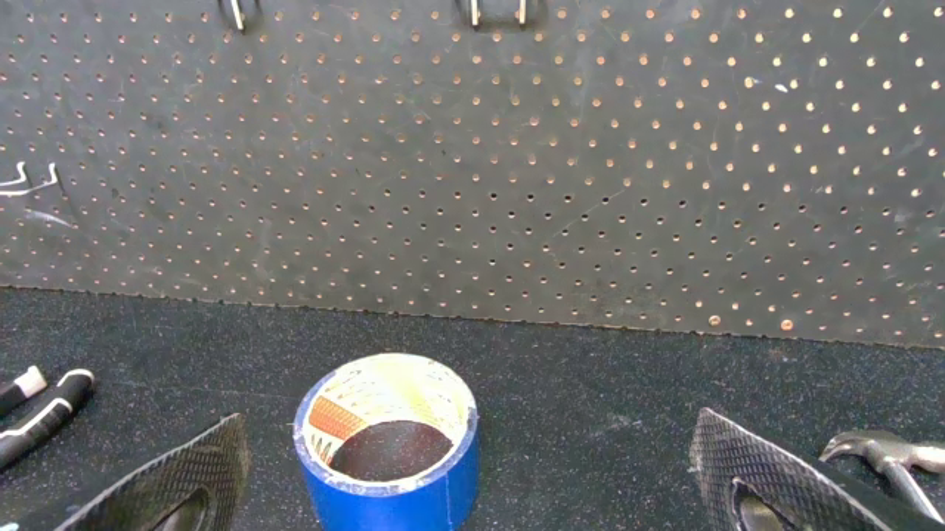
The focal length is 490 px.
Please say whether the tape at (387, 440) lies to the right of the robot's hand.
nope
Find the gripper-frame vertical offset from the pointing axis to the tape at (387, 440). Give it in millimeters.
150 mm down relative to the gripper axis.
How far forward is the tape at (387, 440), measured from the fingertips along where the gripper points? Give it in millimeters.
The tape at (387, 440): 130 mm.
